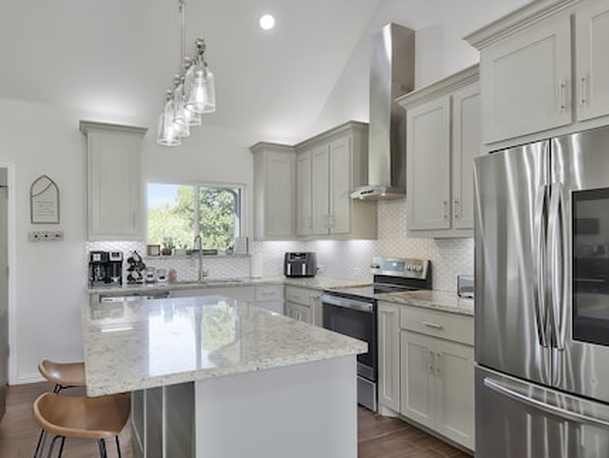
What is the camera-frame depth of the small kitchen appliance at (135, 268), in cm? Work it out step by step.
Edge pixels: (137, 251), (135, 283)
Physical size across the line of sight ≈ 34.3 cm
Apparent size = √((137 - 135)² + (283 - 251)²) = 32 px
Focal length ≈ 450 px
Depth = focal length × physical size / apparent size = 450 × 34.3 / 32 = 482.3 cm
